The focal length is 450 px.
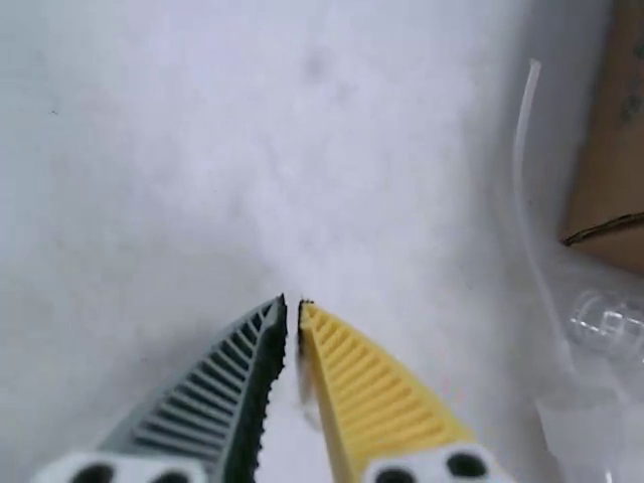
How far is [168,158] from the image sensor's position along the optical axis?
15.9cm

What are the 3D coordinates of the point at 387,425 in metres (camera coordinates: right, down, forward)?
(0.013, 0.036, 0.089)

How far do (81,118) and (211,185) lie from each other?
0.053 m

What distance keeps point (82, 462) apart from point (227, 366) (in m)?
0.034

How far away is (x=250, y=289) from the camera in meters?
0.152

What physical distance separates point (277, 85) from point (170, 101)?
0.039 metres

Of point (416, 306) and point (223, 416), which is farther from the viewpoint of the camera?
point (416, 306)

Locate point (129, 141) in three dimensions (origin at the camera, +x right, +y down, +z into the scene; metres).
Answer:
(-0.068, -0.036, 0.160)

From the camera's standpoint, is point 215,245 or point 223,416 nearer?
point 223,416

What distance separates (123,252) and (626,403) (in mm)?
175

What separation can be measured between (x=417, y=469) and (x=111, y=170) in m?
0.136

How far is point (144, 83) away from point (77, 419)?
0.116 meters

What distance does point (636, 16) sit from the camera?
0.497 feet

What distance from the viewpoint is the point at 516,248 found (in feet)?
0.517

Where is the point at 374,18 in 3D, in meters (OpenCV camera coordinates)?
(0.019, -0.085, 0.172)

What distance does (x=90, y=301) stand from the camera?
150 mm

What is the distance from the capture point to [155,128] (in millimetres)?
161

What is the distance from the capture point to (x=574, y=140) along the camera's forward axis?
0.164m

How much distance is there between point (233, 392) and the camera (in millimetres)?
95

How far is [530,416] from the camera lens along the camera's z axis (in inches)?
5.83
